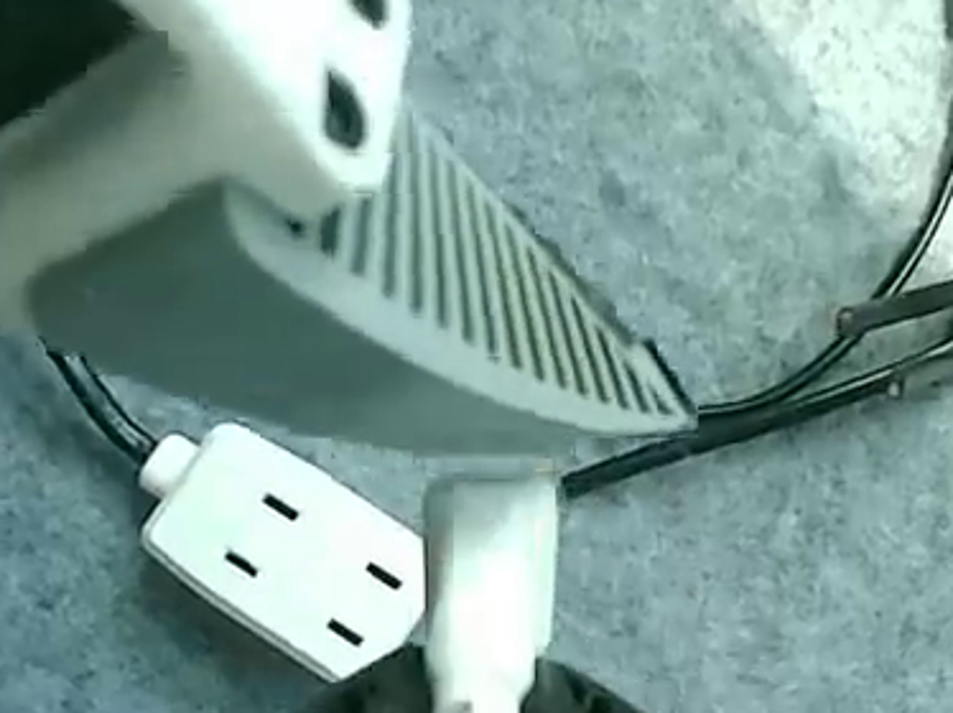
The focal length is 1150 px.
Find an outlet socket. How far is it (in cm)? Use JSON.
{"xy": [279, 541], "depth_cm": 20.1}
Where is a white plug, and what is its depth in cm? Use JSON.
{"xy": [482, 609], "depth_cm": 12.3}
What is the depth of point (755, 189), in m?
0.231
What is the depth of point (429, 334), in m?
0.089
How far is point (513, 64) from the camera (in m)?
0.227
